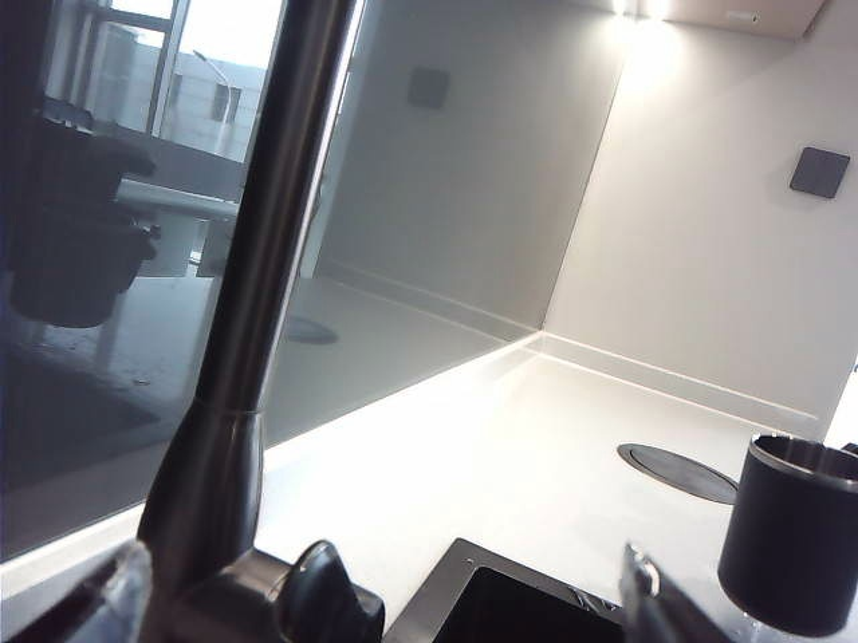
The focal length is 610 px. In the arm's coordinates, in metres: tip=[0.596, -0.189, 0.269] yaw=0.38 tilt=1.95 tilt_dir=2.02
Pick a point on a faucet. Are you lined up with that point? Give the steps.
Faucet: at (219, 590)
Going straight down, the gripper lands: below the image
Gap right in the image ≈ -0.054 m
Gap up in the image ≈ 0.105 m
Image right, in the arm's axes = (cos(yaw), sin(yaw)) = (cos(0.38), sin(0.38)) = (0.929, 0.371)
Image up, in the arm's axes = (-sin(yaw), cos(yaw)) = (-0.371, 0.929)
Move = gap right × image right + gap up × image up = -0.054 × (0.929, 0.371) + 0.105 × (-0.371, 0.929) = (-0.089, 0.078) m
New position = tip + move = (0.596, -0.189) + (-0.089, 0.078) = (0.507, -0.111) m
Distance to move = √((-0.089)² + 0.078²) = 0.118 m
Lined up (within 0.02 m)? 0.118 ≥ 0.02, so no
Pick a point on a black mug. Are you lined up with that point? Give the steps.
Black mug: at (787, 569)
Going straight down, the gripper lands: below the image
Gap right in the image ≈ 0.254 m
Gap up in the image ≈ 0.280 m
Image right, in the arm's axes = (cos(yaw), sin(yaw)) = (cos(0.38), sin(0.38)) = (0.929, 0.371)
Image up, in the arm's axes = (-sin(yaw), cos(yaw)) = (-0.371, 0.929)
Move = gap right × image right + gap up × image up = 0.254 × (0.929, 0.371) + 0.280 × (-0.371, 0.929) = (0.132, 0.354) m
New position = tip + move = (0.596, -0.189) + (0.132, 0.354) = (0.728, 0.165) m
Distance to move = √(0.132² + 0.354²) = 0.378 m
Lined up (within 0.02 m)? 0.378 ≥ 0.02, so no
